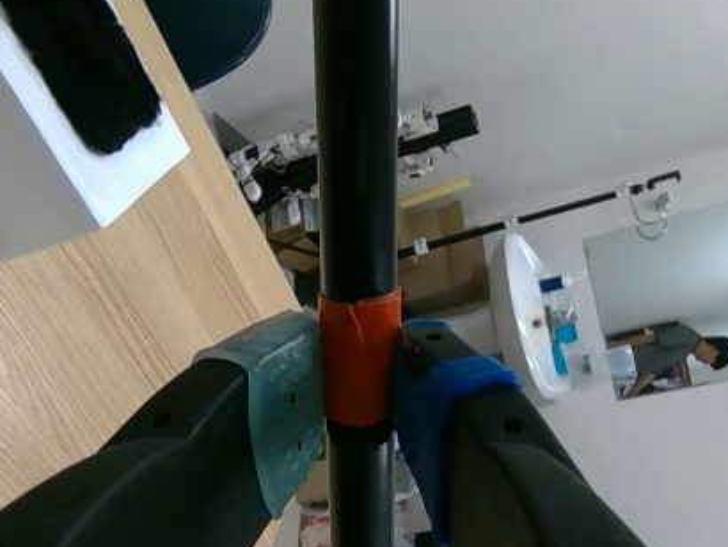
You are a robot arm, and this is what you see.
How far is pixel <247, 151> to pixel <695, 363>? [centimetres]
It comes to 168.7 cm.
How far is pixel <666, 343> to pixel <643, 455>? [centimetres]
It comes to 41.4 cm.
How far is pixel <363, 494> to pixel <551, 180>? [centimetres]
It comes to 255.7 cm.
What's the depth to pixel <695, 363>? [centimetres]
About 238.1 cm from the camera.
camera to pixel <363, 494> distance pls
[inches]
It's 4.8 in away.
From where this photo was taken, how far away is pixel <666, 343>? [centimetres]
Maybe 243.5 cm.
